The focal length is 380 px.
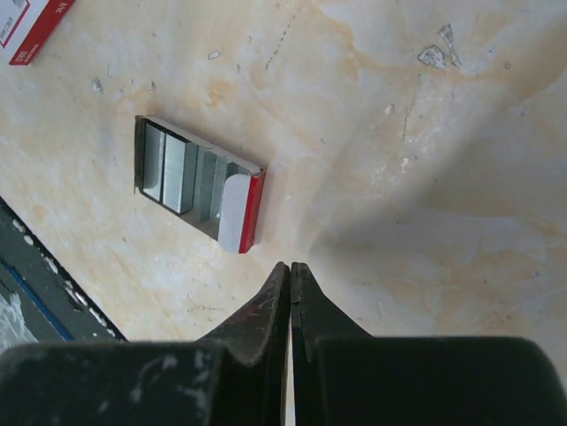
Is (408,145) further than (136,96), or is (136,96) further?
(136,96)

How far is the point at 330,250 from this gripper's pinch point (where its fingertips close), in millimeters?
17

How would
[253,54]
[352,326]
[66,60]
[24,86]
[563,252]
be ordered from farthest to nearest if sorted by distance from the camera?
1. [24,86]
2. [66,60]
3. [253,54]
4. [563,252]
5. [352,326]

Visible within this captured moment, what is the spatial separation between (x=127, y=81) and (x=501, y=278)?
0.18m

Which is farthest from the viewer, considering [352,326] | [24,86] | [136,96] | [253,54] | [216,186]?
[24,86]

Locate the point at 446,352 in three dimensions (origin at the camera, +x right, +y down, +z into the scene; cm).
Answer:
(1.4, 1.2, 3.3)

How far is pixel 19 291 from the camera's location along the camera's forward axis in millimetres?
357

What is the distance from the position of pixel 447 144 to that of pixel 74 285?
294mm

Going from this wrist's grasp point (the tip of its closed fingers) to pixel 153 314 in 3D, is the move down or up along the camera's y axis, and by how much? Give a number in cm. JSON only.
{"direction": "down", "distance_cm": 4.4}

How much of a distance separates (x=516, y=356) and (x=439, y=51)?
100 millimetres

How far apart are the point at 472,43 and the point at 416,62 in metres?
0.02

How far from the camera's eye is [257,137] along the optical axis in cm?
15.6

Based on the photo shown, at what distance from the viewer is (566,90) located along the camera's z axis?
3.72 inches

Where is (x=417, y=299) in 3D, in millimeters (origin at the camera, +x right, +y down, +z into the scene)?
(50, 32, 139)

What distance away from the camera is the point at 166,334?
0.816ft

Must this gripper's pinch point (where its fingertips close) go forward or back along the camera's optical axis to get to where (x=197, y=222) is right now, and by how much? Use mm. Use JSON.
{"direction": "forward", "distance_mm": 32}

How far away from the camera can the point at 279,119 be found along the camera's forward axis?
0.483 ft

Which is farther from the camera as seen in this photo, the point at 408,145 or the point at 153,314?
the point at 153,314

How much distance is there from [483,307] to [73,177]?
0.24m

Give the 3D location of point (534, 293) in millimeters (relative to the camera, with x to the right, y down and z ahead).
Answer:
(79, 25, 115)

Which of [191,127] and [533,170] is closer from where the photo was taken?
[533,170]

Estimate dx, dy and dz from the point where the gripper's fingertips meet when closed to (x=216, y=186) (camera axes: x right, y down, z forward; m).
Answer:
(-0.032, -0.033, 0.016)

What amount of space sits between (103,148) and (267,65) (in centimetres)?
12.5

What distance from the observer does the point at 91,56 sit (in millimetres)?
199

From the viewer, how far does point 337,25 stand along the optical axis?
12.3 centimetres

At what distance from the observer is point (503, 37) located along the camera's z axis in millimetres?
99

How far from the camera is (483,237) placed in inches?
4.65
